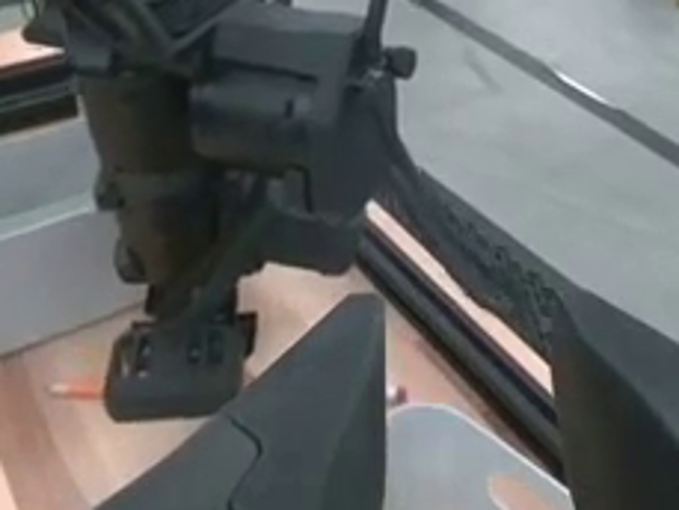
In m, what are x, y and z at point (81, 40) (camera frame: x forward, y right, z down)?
(0.378, -0.102, -0.085)

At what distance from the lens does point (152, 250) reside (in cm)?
42.6

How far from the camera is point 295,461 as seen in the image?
2.74 inches

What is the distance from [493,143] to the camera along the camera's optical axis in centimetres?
232.3

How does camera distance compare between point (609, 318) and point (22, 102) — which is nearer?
point (609, 318)

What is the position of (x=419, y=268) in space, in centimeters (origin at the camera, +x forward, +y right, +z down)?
(57.7, 4.8, 0.7)

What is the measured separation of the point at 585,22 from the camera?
2.849 metres

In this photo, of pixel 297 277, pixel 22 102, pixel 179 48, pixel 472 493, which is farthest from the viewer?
pixel 22 102

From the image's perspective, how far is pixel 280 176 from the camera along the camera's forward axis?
14.79 inches

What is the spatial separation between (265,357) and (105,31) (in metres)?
0.228

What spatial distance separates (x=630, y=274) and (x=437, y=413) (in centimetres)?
161.7

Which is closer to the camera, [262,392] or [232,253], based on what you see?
[262,392]

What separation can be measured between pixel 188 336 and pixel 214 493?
355 millimetres

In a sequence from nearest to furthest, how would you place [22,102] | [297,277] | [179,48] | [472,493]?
1. [179,48]
2. [472,493]
3. [297,277]
4. [22,102]

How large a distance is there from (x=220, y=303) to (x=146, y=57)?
11.8 centimetres

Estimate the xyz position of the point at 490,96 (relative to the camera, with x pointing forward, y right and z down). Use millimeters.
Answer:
(2512, 401, -420)

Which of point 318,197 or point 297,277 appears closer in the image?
point 318,197

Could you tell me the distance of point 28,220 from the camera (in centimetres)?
60.8

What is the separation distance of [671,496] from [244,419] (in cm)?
3.3

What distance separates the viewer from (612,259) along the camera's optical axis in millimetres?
1956

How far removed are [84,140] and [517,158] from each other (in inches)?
69.28

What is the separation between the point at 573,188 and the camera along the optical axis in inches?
85.20

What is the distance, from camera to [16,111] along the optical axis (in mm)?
734
